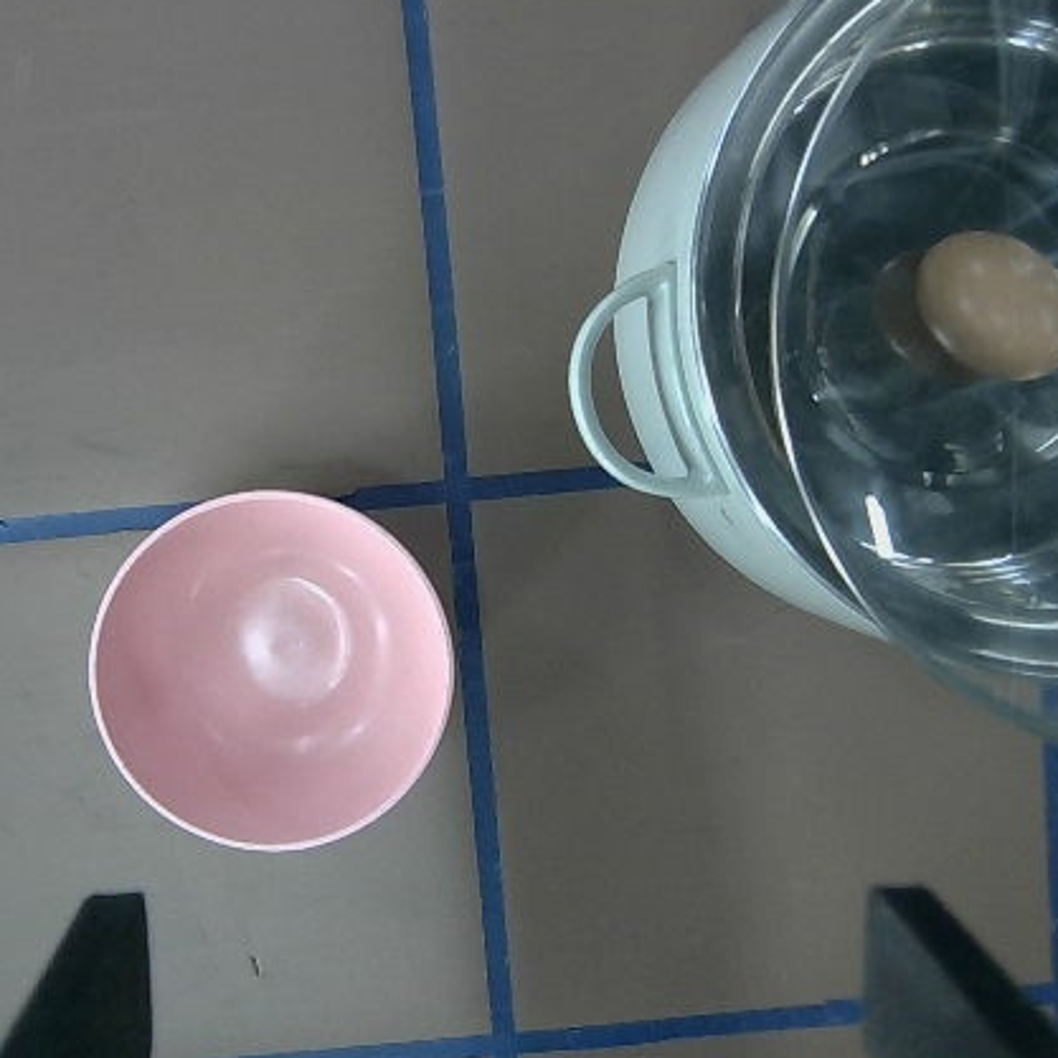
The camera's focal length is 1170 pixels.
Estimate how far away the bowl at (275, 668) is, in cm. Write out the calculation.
True span: about 13.4 cm
Edges: (90, 672), (452, 672)
Span in pixels = 452 - 90 = 362 px
Depth = focal length * true span / span in pixels = 1170 * 13.4 / 362 = 43.3 cm
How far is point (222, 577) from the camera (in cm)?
46.8
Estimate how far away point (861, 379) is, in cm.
43.0
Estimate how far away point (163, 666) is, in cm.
46.5
